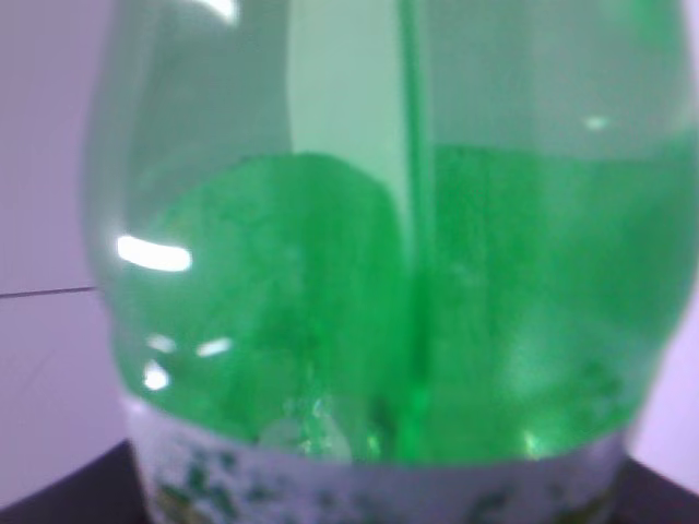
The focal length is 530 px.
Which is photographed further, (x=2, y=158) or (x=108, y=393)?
(x=108, y=393)

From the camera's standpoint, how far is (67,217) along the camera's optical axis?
0.370 metres

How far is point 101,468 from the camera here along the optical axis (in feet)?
0.241

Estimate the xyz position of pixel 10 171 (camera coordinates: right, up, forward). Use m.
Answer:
(-0.225, 0.049, 0.356)

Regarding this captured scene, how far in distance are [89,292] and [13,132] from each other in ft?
0.381

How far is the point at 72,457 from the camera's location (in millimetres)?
409

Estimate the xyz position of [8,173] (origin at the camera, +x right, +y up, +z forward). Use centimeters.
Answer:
(-22.7, 4.8, 35.6)

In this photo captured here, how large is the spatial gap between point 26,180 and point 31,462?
211mm

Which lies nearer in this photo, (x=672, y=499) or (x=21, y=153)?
(x=672, y=499)

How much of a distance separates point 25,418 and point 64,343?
0.212 feet

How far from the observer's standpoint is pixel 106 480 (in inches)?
2.77

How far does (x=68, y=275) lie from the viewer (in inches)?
14.92

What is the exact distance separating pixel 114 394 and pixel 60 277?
0.318 feet

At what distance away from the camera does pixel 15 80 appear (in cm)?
34.4

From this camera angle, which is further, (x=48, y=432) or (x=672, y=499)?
(x=48, y=432)

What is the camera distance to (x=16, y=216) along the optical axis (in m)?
0.363

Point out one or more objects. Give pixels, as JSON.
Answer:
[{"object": "green bottle", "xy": [383, 274]}]

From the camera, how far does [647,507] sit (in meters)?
0.064
